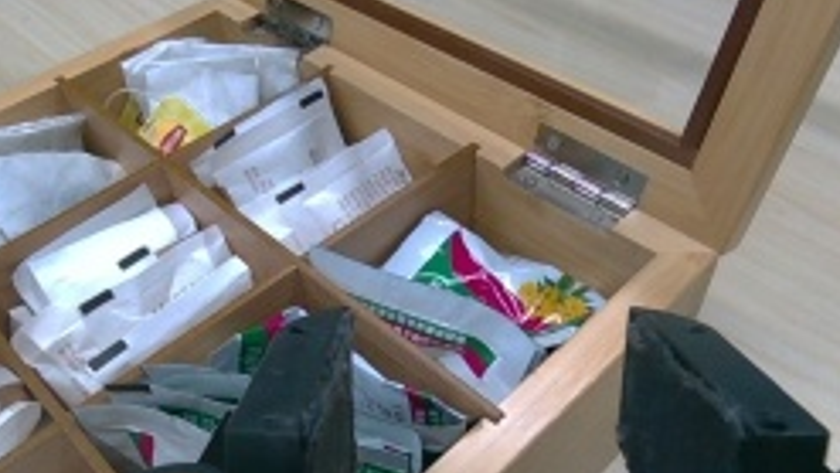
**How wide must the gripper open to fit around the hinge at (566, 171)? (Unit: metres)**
0.018 metres.

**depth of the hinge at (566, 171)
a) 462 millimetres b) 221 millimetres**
b

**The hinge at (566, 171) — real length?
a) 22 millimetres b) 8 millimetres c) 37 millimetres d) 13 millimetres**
c

